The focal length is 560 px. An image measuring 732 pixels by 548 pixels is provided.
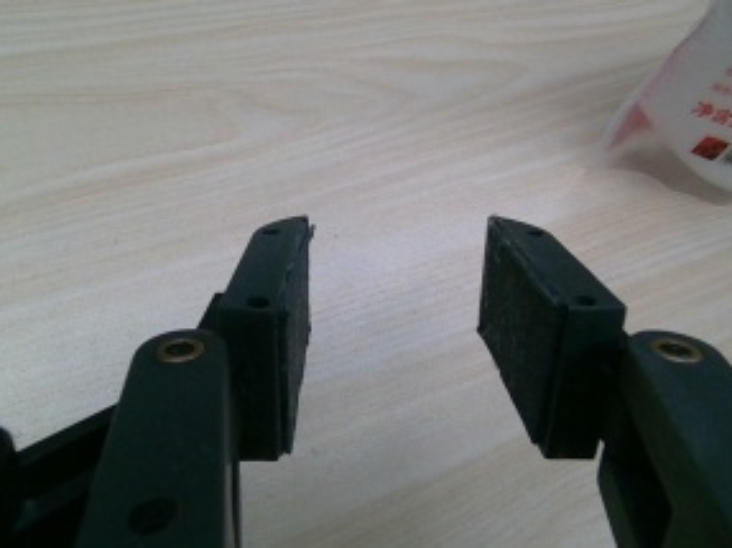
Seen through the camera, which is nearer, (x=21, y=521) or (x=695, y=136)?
(x=21, y=521)

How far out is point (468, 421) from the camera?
0.485ft

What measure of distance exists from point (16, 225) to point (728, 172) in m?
0.229

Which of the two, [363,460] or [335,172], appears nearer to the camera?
[363,460]

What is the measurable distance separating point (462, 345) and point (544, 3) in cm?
19.0

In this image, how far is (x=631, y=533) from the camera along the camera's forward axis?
69 mm

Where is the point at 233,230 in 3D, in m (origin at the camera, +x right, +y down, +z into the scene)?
(-0.040, -0.013, 0.168)

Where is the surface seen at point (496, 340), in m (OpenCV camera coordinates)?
(0.026, 0.013, 0.111)

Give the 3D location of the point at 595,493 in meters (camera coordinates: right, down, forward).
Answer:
(0.059, 0.056, 0.142)

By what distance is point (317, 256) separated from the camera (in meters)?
0.168

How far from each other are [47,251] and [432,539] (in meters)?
0.129

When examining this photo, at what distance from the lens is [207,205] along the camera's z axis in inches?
6.77

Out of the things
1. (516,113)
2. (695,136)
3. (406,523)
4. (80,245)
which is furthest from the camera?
(516,113)

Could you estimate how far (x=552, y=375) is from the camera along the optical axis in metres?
0.082

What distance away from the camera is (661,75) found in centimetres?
17.5

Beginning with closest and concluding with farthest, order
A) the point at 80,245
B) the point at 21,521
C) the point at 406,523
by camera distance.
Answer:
the point at 21,521 → the point at 406,523 → the point at 80,245

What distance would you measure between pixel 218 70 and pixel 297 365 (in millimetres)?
150

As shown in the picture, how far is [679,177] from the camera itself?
202 millimetres

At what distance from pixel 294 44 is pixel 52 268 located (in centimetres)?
12.6

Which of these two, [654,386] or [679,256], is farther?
[679,256]

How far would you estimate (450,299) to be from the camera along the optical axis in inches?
6.58

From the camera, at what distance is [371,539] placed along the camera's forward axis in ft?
0.424

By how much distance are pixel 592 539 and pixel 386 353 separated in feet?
0.225
